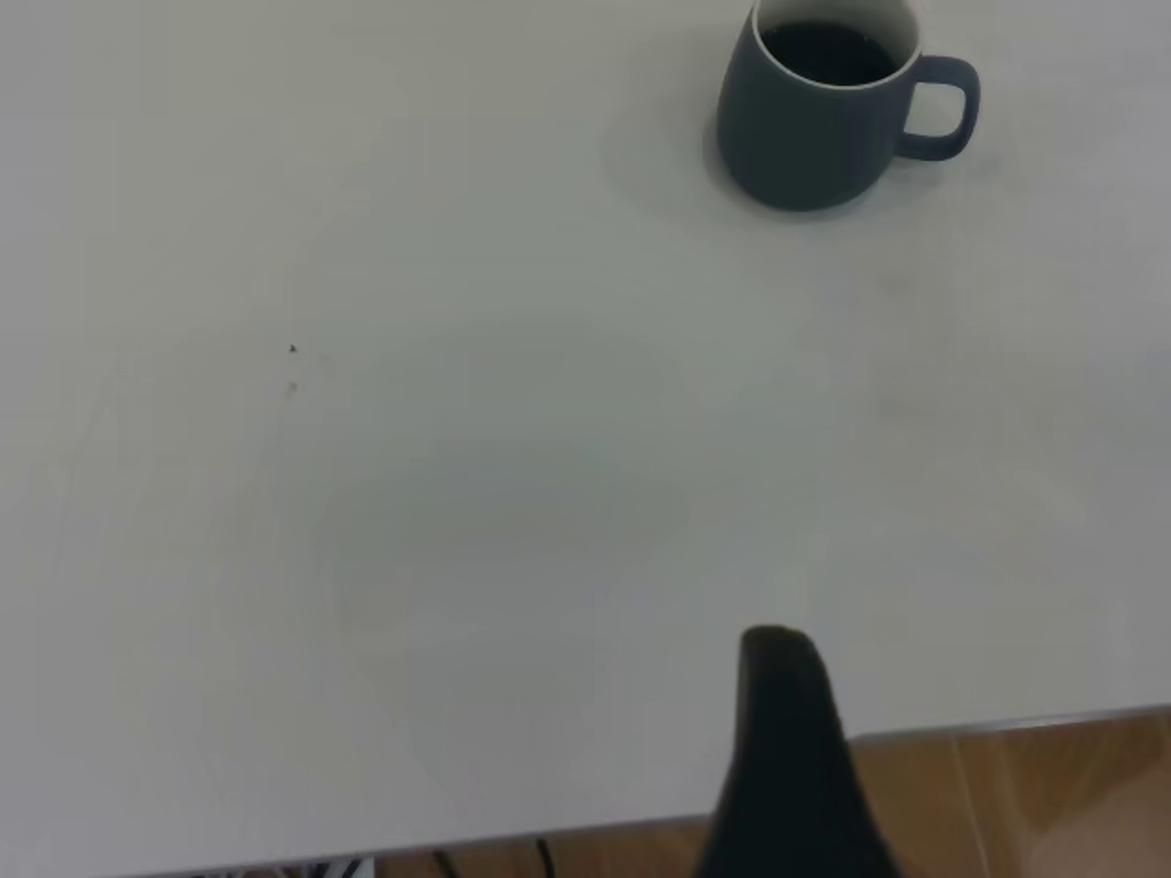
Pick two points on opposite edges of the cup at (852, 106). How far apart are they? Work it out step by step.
Real size ≈ 13.3 cm
Endpoints: (718, 106), (979, 106)
Size in the image = 979 − 718 = 261 px
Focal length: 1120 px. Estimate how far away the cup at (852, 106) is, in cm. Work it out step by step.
Distance = focal length × real size ÷ size in the image = 1120 × 13.3 ÷ 261 = 57.1 cm
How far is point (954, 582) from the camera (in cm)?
50.3
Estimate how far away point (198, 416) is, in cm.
52.6
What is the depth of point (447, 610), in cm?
49.1
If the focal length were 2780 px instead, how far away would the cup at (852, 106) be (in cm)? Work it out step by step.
Distance = focal length × real size ÷ size in the image = 2780 × 13.3 ÷ 261 = 141.7 cm
